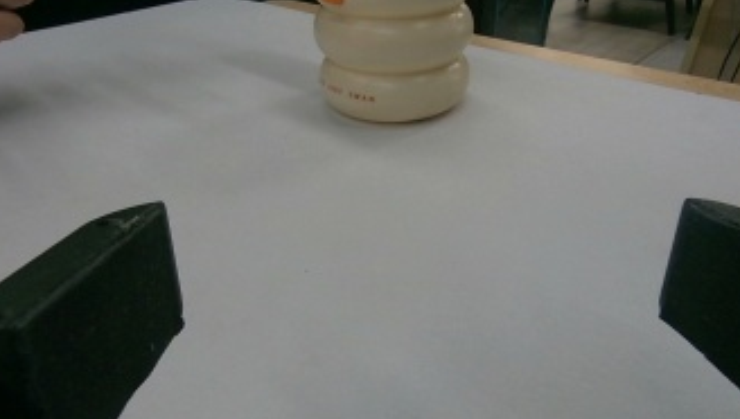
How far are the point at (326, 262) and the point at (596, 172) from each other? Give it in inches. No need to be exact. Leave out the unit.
6
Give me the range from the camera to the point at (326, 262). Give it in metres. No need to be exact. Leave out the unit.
0.21
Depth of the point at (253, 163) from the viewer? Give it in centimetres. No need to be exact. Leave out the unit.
29
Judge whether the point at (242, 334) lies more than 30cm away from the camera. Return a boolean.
false
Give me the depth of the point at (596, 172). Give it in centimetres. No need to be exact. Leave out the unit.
26
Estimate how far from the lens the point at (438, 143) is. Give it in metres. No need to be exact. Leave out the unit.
0.30
